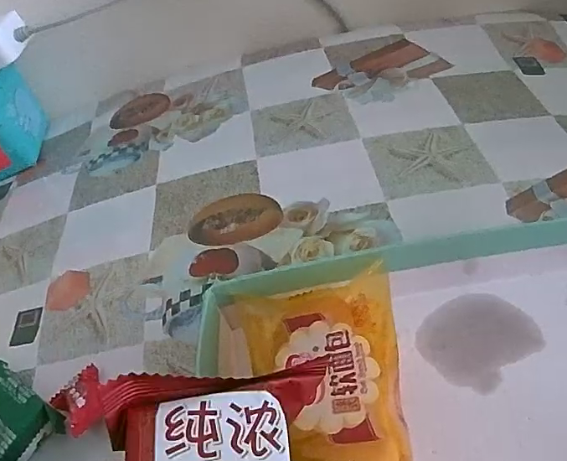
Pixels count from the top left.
Operator: Is the spot at 480,355 at a shallower depth than the spot at 295,82? Answer yes or no.
Robot: Yes.
Operator: Could you work out the distance between the spot at 69,79 and the spot at 478,212?
Robot: That's roughly 356 mm.
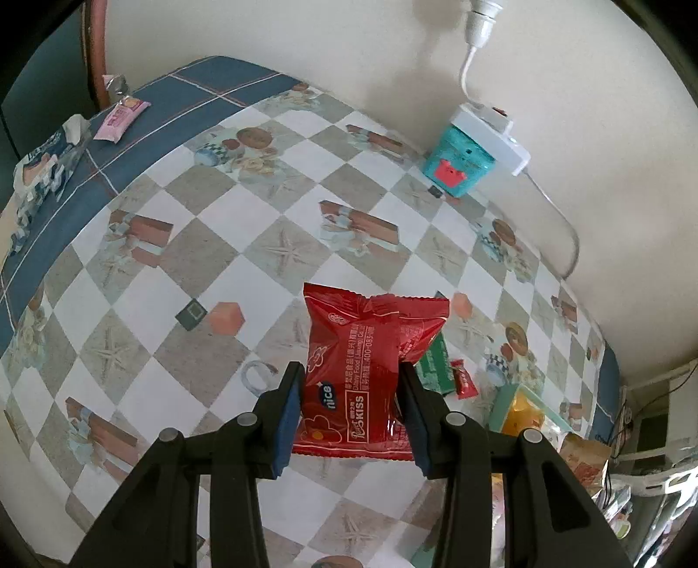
Operator: Is the spot at 384,296 at a shallower depth than the spot at 189,407? Answer yes or no.
Robot: Yes.
Operator: Could you work out the distance between the spot at 292,388 and the spot at 295,173?
Robot: That's roughly 266 mm.
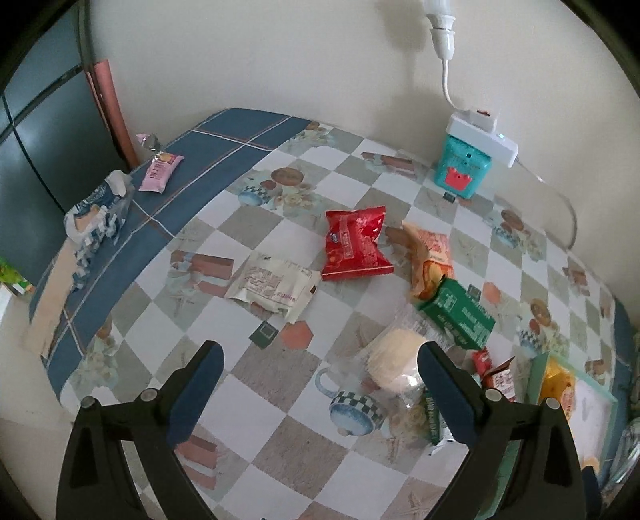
Operator: Is the spot at 405,127 at a shallower depth than the spot at 521,274? Answer yes or no.
Robot: No.
Operator: Could you work out the distance between the spot at 141,202 and the spot at 247,155?
Robot: That's roughly 208 mm.
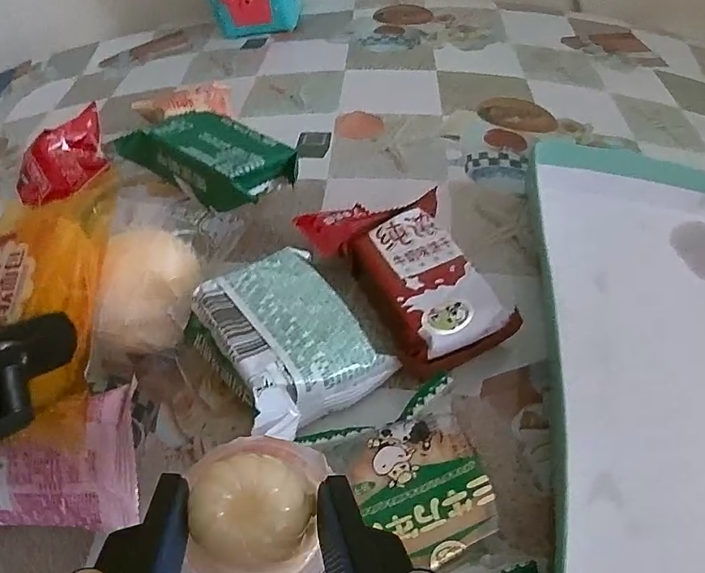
Operator: Is the spot at 469,473 at a shallower depth than the spot at 642,141? Answer yes or no.
Robot: Yes.
Operator: Could you work out the distance between the spot at 502,551 and the spot at 643,408?
Robot: That's roughly 85 mm.
